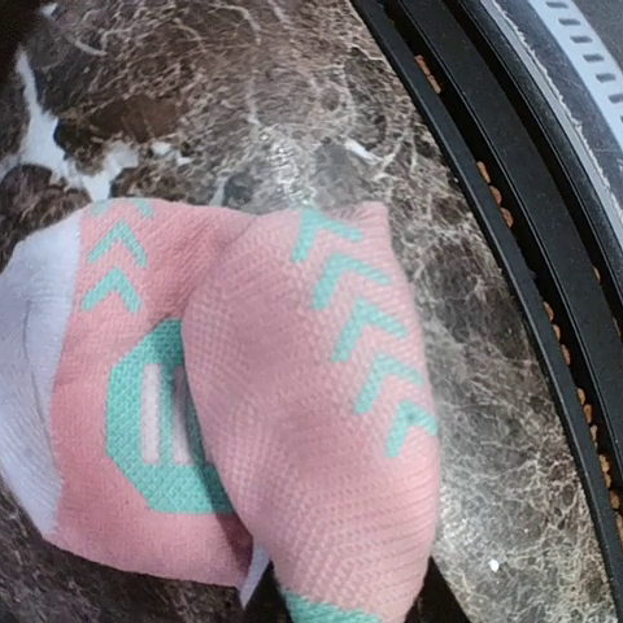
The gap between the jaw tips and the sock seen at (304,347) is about 57 mm.
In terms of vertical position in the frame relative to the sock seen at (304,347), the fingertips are further down.
